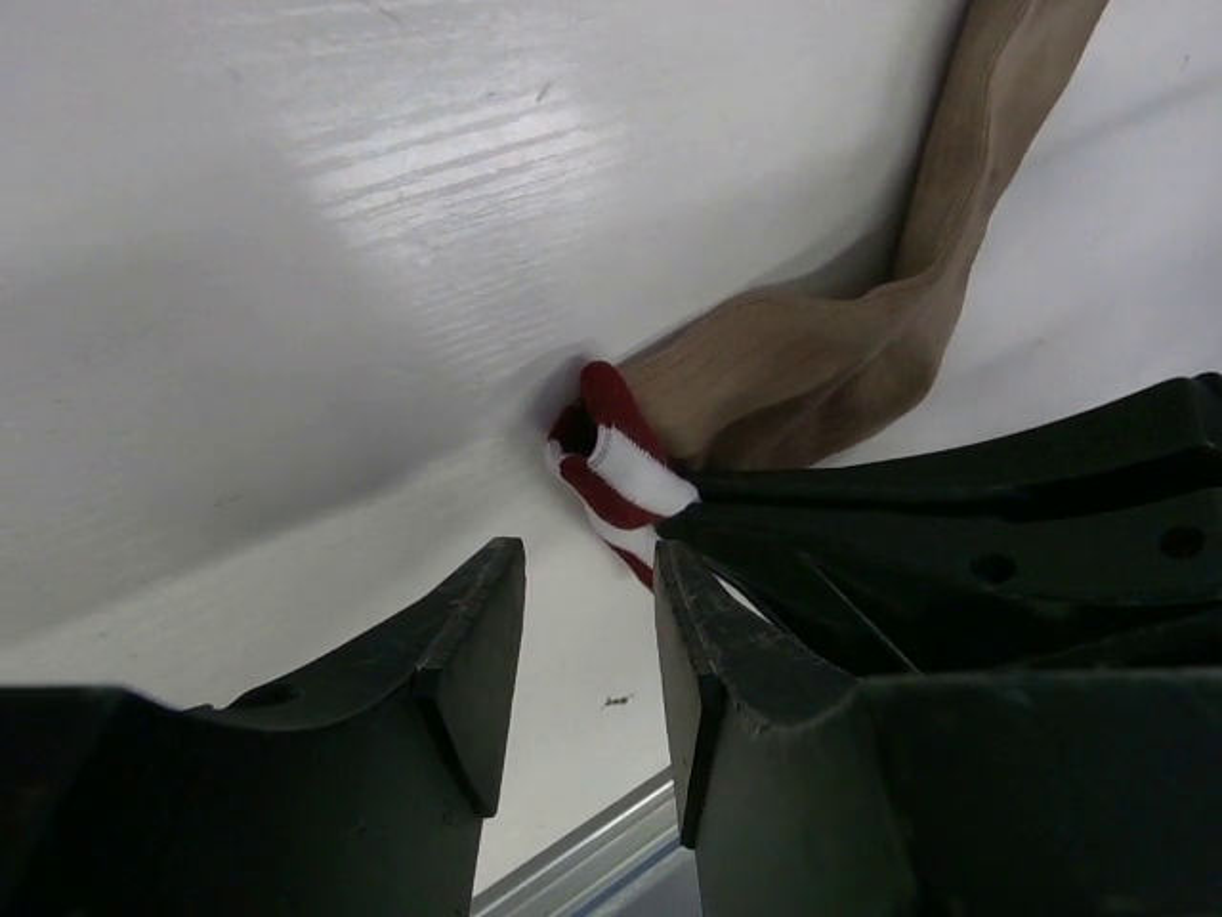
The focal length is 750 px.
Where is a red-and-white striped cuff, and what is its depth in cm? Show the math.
Pixel: (604, 449)
Edges: (582, 501), (661, 447)
Size in the image = sqrt((661 - 582)**2 + (501 - 447)**2) = 96 px
Physical size ~ 2.3 cm
Distance = focal length * physical size / size in the image = 750 * 2.3 / 96 = 18.0 cm
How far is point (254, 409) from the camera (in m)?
0.133
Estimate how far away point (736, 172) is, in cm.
16.6
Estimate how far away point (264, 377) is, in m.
0.130
